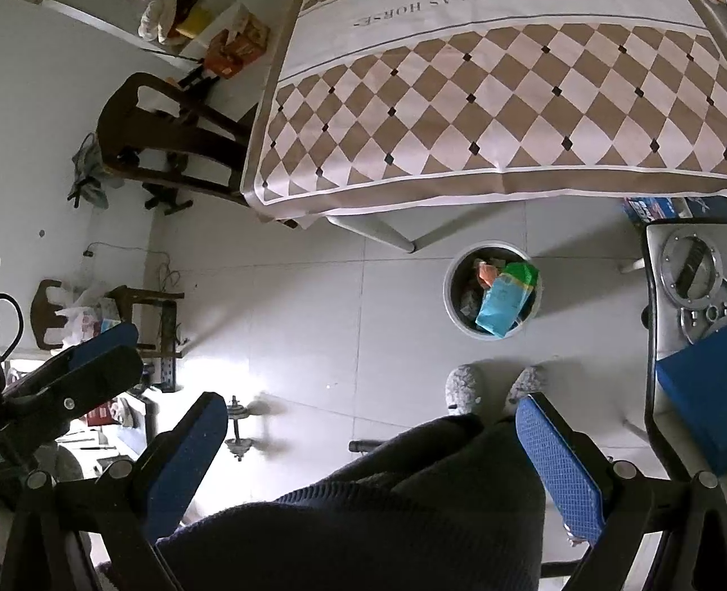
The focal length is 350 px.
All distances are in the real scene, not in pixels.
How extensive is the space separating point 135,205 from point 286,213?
80.86 inches

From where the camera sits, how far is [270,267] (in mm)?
1578

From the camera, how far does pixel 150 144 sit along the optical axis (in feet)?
2.92

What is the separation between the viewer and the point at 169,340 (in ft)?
6.48

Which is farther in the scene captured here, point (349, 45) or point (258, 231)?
point (258, 231)

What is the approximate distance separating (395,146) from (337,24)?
1.252 feet

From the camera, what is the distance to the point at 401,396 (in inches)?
47.08

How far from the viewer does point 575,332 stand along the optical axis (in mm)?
925

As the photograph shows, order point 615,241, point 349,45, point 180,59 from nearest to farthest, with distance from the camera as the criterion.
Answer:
point 349,45 < point 615,241 < point 180,59

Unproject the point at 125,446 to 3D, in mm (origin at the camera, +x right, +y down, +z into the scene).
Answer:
(-2062, 1291, 2263)

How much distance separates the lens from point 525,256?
791mm

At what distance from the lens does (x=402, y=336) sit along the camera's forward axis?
4.001ft

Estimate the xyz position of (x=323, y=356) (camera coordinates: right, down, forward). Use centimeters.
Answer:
(-16.2, 24.3, 138.0)

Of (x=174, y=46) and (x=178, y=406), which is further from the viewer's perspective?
(x=174, y=46)

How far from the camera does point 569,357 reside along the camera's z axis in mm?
926

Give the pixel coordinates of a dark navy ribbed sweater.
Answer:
(351, 548)

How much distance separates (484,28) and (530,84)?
0.470ft

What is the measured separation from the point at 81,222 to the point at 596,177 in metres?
2.46
